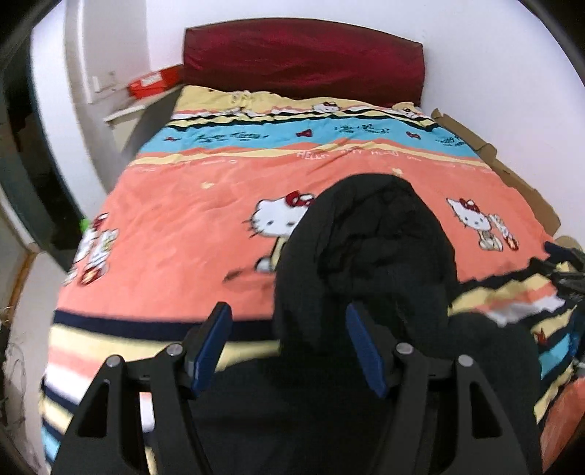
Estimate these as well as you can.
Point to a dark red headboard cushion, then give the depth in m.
<304, 62>, 0.896m
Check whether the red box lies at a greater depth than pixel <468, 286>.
Yep
